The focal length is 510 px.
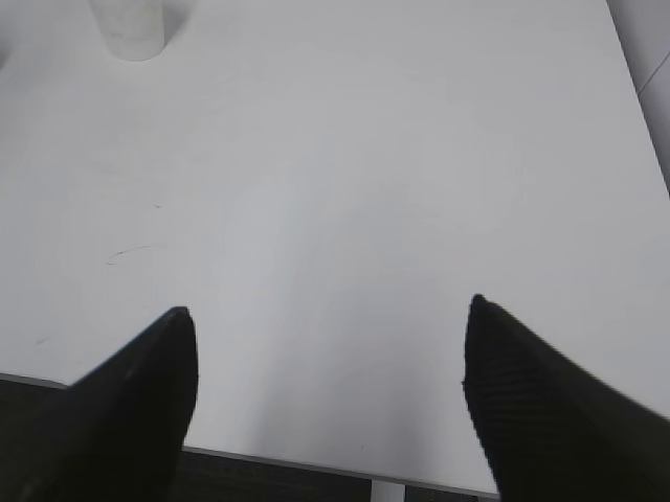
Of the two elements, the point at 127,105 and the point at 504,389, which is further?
the point at 127,105

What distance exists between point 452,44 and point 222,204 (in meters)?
0.314

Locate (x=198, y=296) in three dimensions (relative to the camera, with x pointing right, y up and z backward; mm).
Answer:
(-97, -45, -359)

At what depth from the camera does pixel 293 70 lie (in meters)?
0.500

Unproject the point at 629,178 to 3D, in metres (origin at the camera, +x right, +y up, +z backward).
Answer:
(0.264, 0.049, -0.468)

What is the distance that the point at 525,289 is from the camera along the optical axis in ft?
1.284

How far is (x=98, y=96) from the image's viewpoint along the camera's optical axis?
45.2cm

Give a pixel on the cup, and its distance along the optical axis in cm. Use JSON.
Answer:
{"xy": [129, 26], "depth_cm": 44.9}

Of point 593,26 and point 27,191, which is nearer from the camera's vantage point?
point 27,191

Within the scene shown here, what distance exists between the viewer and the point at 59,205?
387 millimetres

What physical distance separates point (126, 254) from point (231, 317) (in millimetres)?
92

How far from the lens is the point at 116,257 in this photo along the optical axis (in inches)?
14.52

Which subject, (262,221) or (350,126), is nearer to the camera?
(262,221)

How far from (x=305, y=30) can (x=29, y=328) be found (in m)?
0.376

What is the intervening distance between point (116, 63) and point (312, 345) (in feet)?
1.067

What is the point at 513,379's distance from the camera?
95mm

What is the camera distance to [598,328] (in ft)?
1.244

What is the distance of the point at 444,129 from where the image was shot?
18.82 inches
